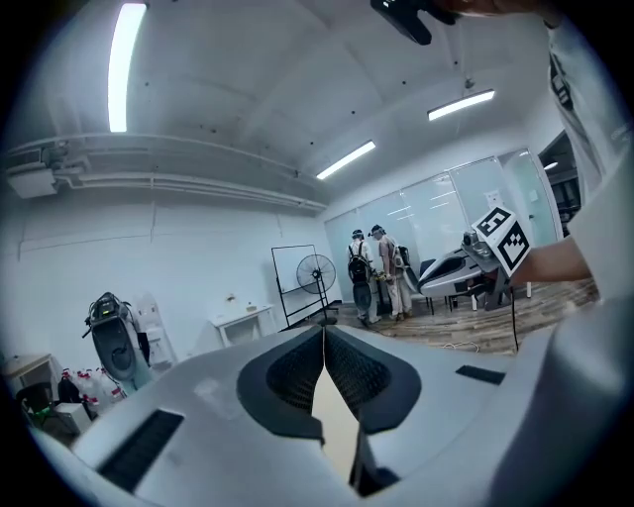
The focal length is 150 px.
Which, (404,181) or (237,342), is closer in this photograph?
(237,342)

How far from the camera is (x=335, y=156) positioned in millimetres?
3163

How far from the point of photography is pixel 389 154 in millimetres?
2828

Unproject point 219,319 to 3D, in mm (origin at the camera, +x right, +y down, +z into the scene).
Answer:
(-1415, 935, 1791)

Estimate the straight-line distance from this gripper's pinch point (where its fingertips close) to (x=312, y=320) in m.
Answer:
3.371

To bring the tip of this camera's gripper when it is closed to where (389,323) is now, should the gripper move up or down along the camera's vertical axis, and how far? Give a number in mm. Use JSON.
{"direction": "down", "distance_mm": 1065}

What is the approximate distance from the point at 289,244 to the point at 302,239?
449 mm

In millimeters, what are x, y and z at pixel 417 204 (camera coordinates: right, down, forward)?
(2000, -1003, 2655)

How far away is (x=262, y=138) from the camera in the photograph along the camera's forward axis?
7.517ft

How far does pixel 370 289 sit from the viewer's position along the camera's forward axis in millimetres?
2247

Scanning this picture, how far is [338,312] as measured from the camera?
3.345 metres

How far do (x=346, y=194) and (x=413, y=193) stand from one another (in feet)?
5.311

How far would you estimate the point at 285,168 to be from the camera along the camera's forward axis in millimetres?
2975

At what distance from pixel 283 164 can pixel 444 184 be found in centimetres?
303.8

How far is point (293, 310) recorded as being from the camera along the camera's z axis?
9.807 ft

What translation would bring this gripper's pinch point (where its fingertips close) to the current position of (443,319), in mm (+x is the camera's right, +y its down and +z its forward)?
(1734, 875, 1539)

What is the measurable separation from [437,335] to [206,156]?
4.452 meters

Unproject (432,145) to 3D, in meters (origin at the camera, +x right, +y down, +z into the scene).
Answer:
(2.324, -2.238, 2.231)

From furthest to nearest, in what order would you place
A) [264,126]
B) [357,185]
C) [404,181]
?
[357,185], [404,181], [264,126]

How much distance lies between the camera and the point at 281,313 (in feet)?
9.165

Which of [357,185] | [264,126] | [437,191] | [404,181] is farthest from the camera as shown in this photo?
[357,185]

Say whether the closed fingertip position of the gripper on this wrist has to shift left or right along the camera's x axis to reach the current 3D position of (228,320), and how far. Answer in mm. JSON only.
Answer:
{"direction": "left", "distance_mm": 1193}

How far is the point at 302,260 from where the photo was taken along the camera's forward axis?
3.048 metres

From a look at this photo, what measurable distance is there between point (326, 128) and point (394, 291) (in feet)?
10.389

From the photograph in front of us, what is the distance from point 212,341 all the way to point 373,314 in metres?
2.598

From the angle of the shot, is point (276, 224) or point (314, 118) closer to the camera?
point (314, 118)

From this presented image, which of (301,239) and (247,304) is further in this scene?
(301,239)
